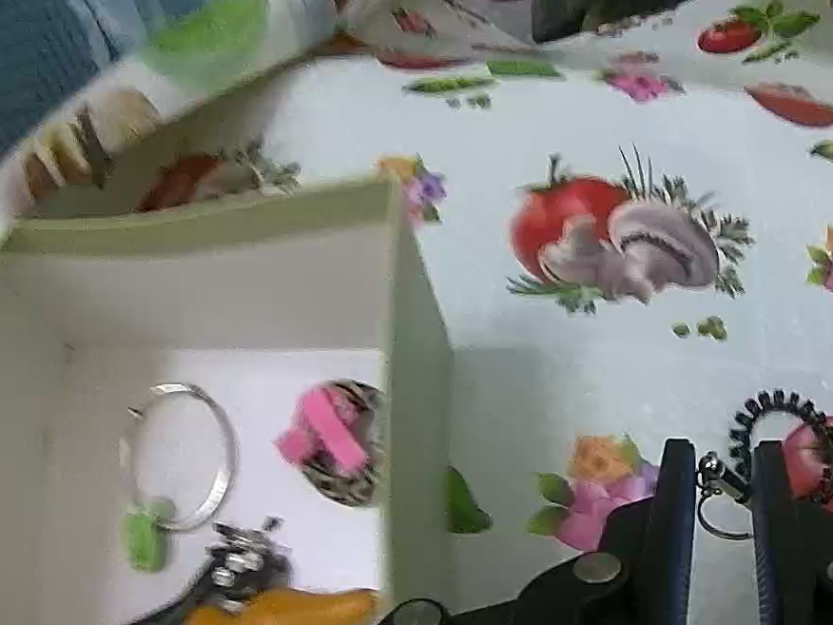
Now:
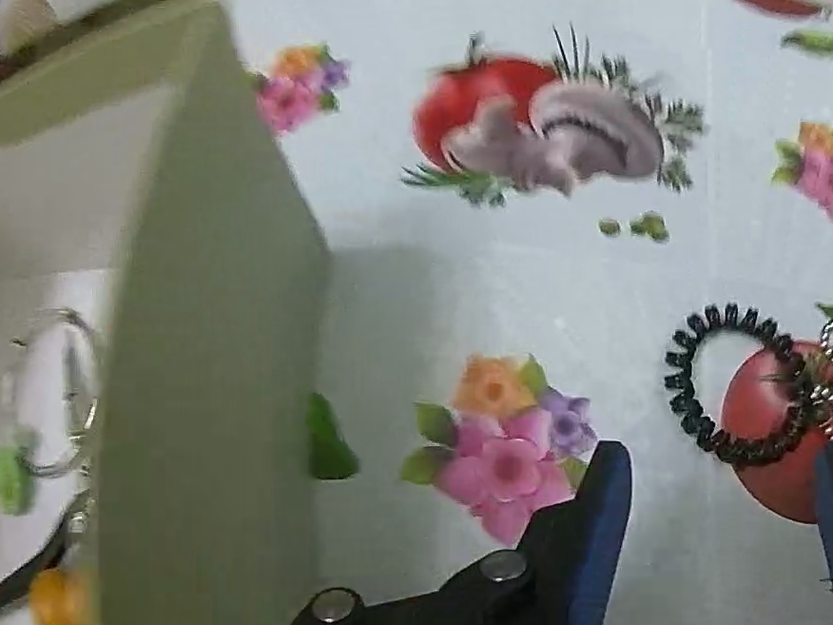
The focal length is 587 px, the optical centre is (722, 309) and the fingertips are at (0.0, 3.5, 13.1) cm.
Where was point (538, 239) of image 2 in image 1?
[624, 339]
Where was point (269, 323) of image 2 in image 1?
[432, 418]
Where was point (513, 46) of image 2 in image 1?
[589, 167]
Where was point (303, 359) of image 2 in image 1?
[440, 439]
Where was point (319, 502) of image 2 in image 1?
[457, 551]
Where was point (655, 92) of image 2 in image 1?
[709, 208]
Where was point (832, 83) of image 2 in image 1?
out of view
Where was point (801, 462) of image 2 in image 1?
out of view
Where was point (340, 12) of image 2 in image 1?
[426, 124]
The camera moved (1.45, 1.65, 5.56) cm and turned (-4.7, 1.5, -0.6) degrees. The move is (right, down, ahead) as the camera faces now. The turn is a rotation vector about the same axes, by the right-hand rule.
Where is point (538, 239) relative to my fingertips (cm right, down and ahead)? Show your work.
Same point in image 1: (624, 339)
Lens distortion: too large to triangulate
Estimated depth ~ 19.2 cm
Right of the camera ~ -6.3 cm
Down from the camera ~ -2.4 cm
Offset = (right, down, depth) - fingertips = (-6.3, -2.4, 19.2) - (0.0, 3.5, 13.1) = (-6.3, -5.9, 6.1) cm
Would the fingertips close on that exact spot? no
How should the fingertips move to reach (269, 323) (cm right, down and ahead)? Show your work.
Same point in image 1: (432, 418)
Lens distortion: too large to triangulate
Estimated depth ~ 11.3 cm
Right of the camera ~ -11.2 cm
Down from the camera ~ 0.4 cm
Offset = (right, down, depth) - fingertips = (-11.2, 0.4, 11.3) - (0.0, 3.5, 13.1) = (-11.2, -3.1, -1.8) cm
Would the fingertips close on that exact spot? no
